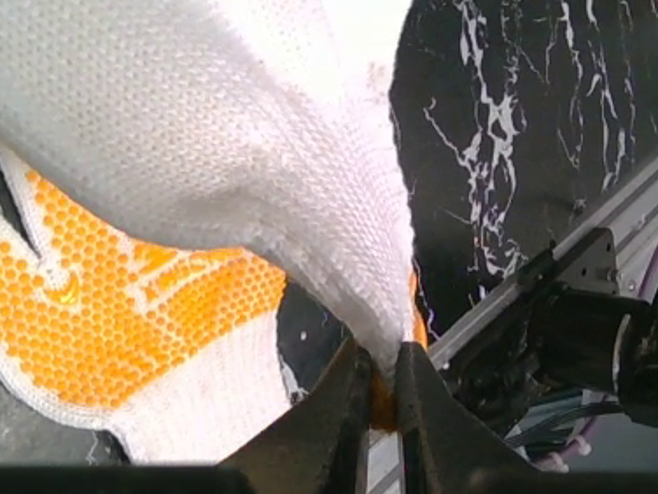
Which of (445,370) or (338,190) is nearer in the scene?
(338,190)

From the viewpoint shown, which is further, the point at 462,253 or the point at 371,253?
the point at 462,253

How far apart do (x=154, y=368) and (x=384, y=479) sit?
15.8cm

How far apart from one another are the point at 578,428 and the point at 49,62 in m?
0.47

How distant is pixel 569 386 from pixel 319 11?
0.35 m

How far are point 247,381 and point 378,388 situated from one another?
159 millimetres

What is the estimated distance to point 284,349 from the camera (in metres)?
0.30

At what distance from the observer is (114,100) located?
0.12 m

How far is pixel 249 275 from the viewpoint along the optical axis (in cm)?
27.7

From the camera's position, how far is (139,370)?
9.76 inches

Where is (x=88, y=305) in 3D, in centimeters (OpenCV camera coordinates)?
(-8.0, 2.0, 23.6)

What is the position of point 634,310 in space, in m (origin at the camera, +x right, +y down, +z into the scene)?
(0.179, 0.037, 0.387)

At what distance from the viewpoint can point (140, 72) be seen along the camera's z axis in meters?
0.12

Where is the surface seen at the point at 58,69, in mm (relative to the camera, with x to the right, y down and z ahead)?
(-43, -28, 115)

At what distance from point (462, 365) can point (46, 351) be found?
0.752 ft

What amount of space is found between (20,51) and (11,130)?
1.3 centimetres

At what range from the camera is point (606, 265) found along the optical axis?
1.611 ft

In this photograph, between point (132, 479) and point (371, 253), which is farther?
point (371, 253)

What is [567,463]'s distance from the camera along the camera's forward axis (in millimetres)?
488

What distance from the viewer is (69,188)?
123 millimetres

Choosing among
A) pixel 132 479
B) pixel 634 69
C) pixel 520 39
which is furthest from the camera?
pixel 634 69

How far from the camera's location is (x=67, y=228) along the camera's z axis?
0.23 metres

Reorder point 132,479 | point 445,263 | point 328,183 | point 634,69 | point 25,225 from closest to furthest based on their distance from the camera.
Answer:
point 132,479, point 328,183, point 25,225, point 445,263, point 634,69
